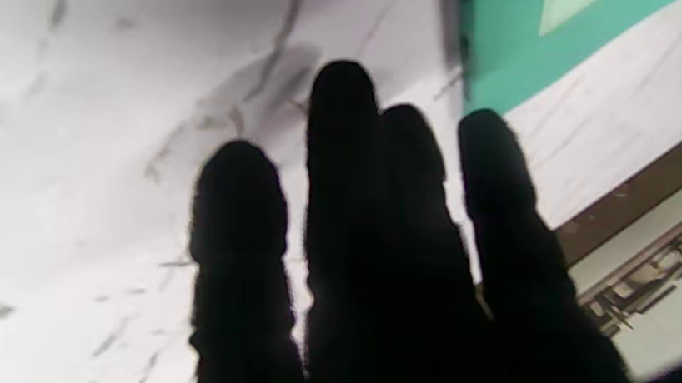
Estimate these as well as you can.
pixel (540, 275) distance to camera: 9.0 cm
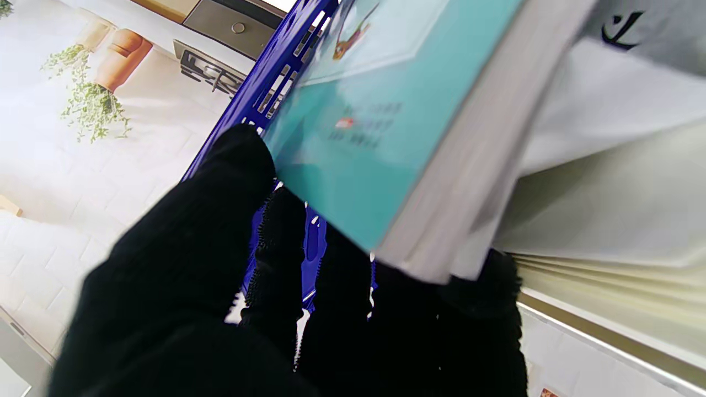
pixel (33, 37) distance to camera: 64.7 cm
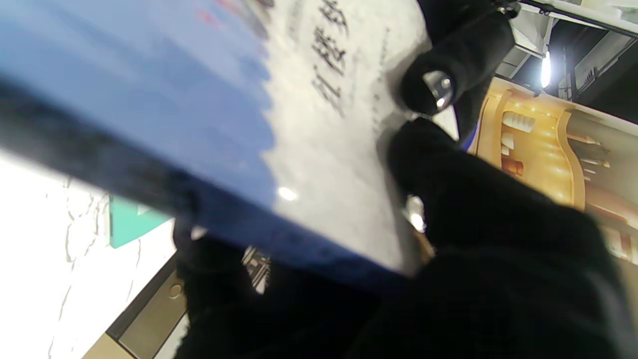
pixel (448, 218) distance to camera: 6.8 cm
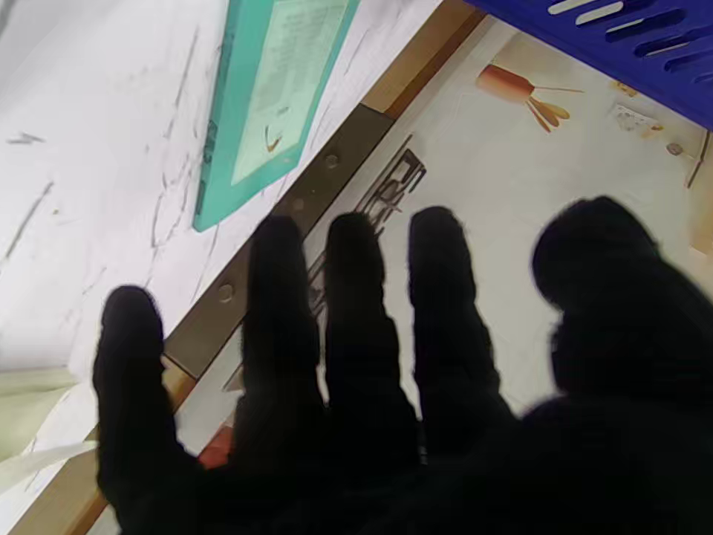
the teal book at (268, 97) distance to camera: 29.2 cm
